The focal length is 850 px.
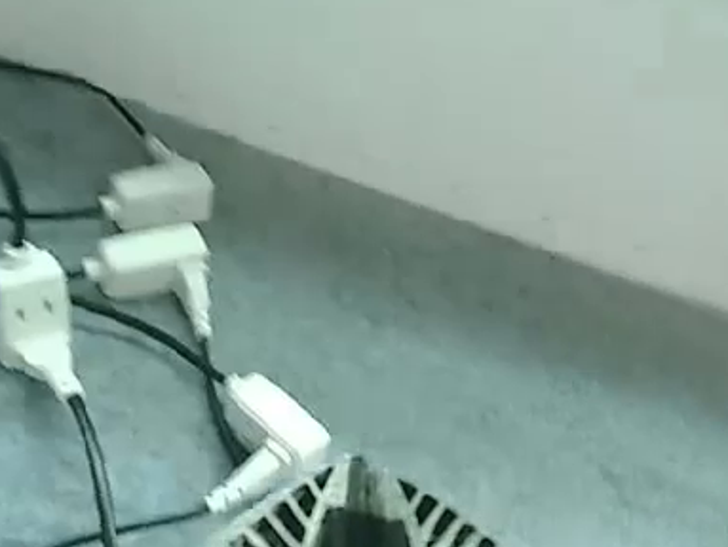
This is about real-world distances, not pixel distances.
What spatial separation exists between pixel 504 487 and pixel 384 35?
0.259 m

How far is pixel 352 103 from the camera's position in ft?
1.722

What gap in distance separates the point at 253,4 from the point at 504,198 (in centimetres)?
18.9

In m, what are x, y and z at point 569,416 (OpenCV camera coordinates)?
(0.106, 0.075, 0.435)

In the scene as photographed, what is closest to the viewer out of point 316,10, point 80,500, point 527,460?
point 80,500

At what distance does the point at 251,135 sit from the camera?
1.833 feet

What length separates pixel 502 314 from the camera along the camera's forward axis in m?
0.475

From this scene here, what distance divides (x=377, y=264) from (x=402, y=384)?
0.081 metres

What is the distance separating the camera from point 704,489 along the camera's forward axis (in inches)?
16.72

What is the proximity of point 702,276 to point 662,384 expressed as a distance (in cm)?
12.2

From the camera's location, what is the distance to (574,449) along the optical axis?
421 millimetres

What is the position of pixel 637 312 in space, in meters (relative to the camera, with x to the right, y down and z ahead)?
(0.166, 0.023, 0.506)

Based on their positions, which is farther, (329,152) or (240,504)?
(329,152)

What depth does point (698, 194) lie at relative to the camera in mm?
515

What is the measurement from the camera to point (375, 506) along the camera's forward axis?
10.9cm

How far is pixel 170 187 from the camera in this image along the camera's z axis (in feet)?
1.471

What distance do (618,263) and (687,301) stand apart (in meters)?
0.055

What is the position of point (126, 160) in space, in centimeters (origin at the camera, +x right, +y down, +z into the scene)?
(-12.8, -6.1, 48.1)

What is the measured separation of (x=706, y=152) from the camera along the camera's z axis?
494 mm

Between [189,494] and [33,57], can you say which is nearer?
[189,494]

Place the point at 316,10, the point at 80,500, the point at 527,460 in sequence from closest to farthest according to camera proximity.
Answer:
the point at 80,500, the point at 527,460, the point at 316,10

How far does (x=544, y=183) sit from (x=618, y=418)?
0.538 ft

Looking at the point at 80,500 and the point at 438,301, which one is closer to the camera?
the point at 80,500
